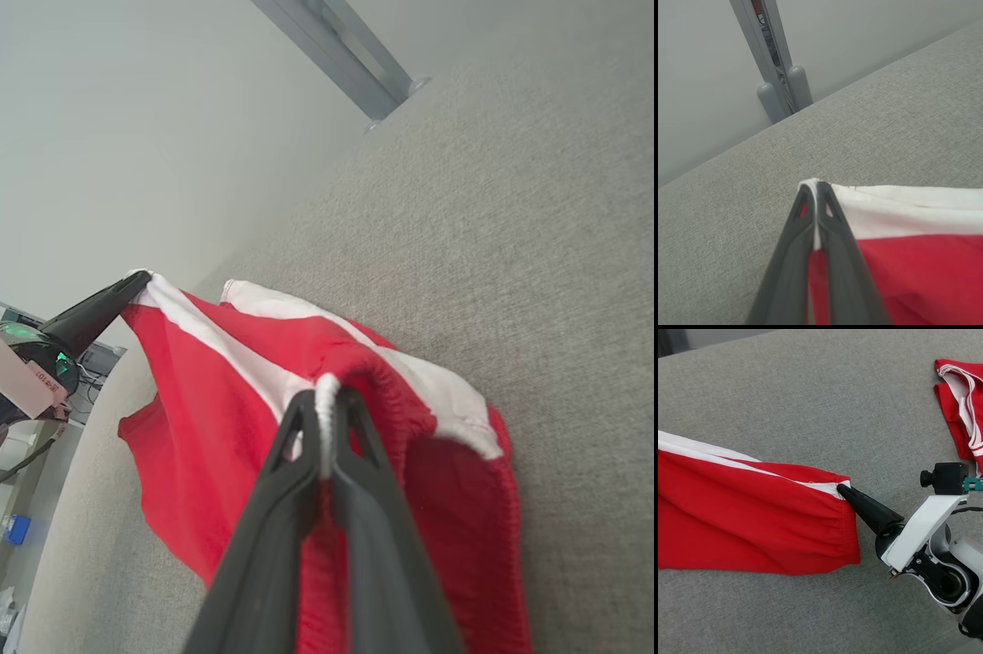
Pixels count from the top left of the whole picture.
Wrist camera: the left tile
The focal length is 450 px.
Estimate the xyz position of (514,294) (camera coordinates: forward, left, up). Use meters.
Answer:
(0.169, -0.070, 0.012)

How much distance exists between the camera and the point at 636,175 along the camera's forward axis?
0.157 meters

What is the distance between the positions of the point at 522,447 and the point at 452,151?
174 mm

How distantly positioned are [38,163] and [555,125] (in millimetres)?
788

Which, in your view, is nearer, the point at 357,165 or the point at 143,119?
the point at 357,165

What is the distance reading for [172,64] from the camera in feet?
1.834

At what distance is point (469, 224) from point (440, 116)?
0.108 m

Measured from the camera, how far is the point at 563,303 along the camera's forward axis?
153mm

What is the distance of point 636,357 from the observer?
129 millimetres

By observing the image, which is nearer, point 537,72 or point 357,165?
point 537,72

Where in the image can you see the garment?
(210, 427)

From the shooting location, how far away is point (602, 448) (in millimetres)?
125

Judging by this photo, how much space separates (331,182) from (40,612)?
0.461 meters

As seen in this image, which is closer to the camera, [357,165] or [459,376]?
[459,376]

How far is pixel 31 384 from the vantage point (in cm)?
27.4

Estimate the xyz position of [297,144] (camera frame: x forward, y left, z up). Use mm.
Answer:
(648, 43, 265)

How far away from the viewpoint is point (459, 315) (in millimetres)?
183

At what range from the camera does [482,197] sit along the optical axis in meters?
0.210
